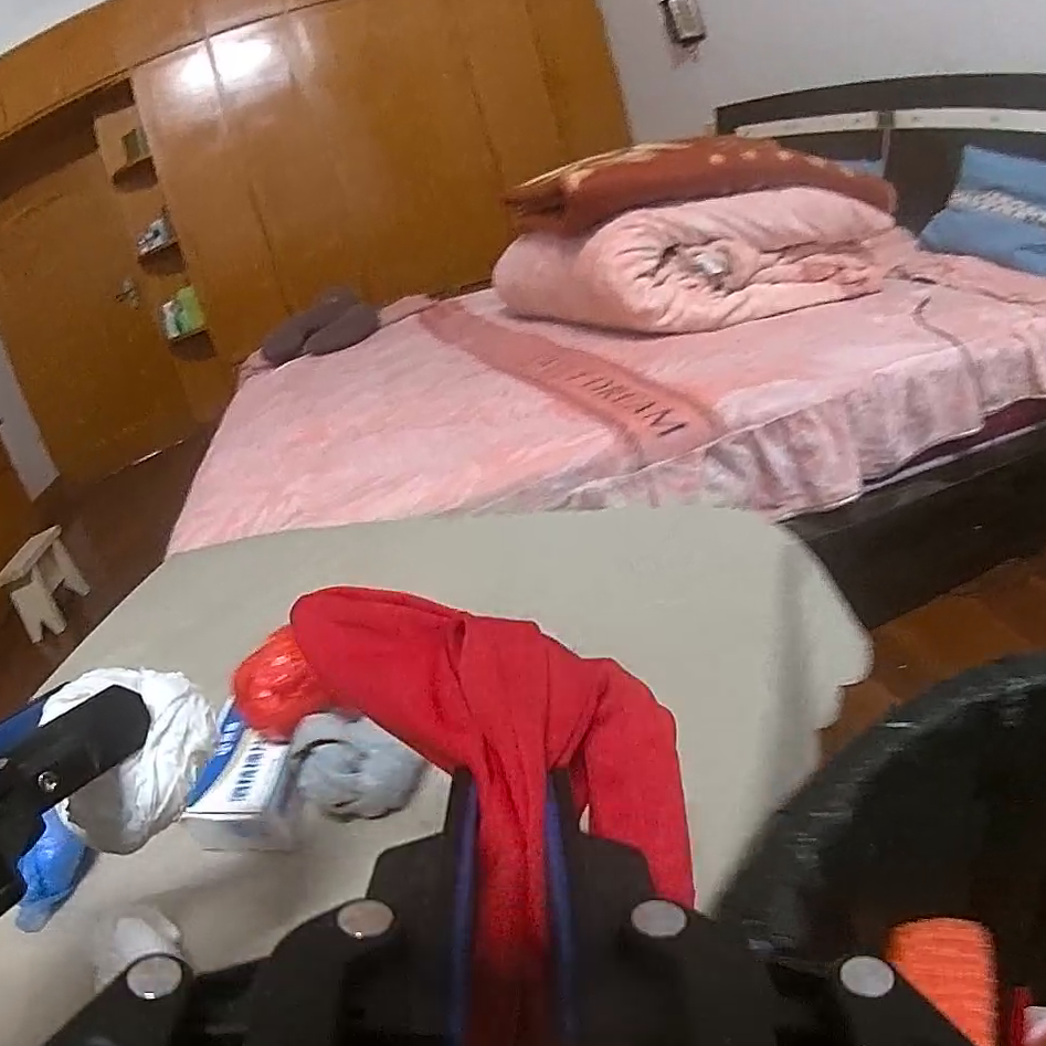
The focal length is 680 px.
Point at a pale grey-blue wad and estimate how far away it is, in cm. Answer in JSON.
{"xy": [357, 773], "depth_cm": 28.5}
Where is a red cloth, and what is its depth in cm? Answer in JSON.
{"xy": [507, 698], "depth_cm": 13.2}
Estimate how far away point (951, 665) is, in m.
0.910
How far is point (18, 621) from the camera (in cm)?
186.7
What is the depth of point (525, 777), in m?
0.120
